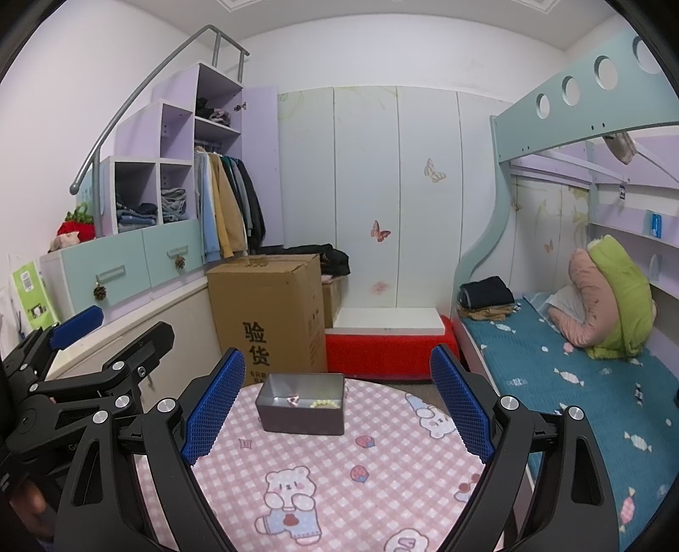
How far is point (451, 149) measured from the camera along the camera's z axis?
1.365 meters

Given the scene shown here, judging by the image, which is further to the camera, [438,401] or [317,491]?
[438,401]

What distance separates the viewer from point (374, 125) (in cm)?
141.3

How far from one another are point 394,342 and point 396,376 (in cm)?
24.1

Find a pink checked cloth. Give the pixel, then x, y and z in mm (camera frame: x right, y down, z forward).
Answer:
[339,467], at (8, 279, 326)

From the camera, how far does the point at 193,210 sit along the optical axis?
1.139 meters

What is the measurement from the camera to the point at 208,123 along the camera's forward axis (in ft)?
3.730

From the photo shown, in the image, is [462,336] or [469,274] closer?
[462,336]

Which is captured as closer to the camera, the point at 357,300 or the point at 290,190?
the point at 290,190

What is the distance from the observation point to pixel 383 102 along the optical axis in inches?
53.30

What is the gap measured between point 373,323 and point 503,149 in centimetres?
133.9

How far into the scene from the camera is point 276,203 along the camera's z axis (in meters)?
1.602

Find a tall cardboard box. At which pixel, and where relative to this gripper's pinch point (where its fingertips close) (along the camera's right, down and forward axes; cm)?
(271, 314), offset (-25.9, 9.3, 92.4)

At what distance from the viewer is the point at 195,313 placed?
102.9cm

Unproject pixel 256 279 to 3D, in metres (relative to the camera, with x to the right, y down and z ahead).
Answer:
(-0.310, -0.015, 1.013)

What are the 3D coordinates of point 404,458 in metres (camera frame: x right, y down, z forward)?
(0.108, 0.271, 0.330)

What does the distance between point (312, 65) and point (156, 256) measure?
1.555 metres

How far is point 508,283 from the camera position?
151.5 cm

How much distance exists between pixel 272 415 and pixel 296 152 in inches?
62.23

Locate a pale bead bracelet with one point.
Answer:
[324, 403]

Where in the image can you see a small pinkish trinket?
(293,400)
